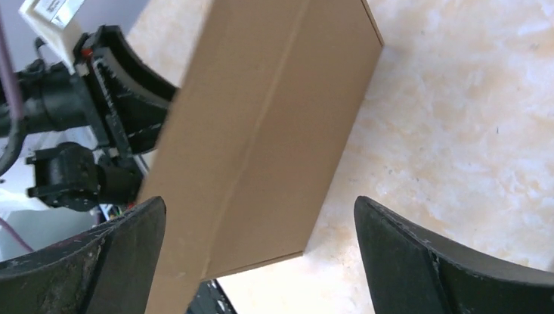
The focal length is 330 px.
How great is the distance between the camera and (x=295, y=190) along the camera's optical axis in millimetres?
309

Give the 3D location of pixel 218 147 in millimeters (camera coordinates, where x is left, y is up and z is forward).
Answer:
(37, 6, 209)

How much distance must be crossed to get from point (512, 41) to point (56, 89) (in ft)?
1.373

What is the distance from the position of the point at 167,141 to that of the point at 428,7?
32.5 centimetres

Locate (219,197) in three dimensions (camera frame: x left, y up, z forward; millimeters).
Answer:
(38, -27, 216)

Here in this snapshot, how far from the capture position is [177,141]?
19.3 centimetres

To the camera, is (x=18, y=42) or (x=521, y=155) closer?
(x=521, y=155)

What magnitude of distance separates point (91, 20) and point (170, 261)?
2.001ft

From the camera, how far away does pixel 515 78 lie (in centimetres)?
31.2

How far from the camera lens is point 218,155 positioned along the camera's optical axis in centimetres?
20.9

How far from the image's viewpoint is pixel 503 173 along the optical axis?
306 mm

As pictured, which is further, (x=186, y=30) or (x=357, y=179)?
(x=186, y=30)

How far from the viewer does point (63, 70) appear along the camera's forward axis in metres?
0.268

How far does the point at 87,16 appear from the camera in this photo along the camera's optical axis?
61.3 cm

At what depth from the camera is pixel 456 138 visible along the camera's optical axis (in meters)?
0.329

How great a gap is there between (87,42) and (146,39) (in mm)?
368

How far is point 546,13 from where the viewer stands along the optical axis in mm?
308

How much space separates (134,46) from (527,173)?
0.627 metres

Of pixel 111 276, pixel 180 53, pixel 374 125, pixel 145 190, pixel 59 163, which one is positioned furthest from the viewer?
pixel 180 53

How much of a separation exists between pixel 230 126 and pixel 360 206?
104mm

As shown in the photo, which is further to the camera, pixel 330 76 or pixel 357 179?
pixel 357 179

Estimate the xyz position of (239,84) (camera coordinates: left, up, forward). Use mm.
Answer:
(24, 47, 210)

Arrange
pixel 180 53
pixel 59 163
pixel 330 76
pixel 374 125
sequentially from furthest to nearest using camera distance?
pixel 180 53, pixel 59 163, pixel 374 125, pixel 330 76
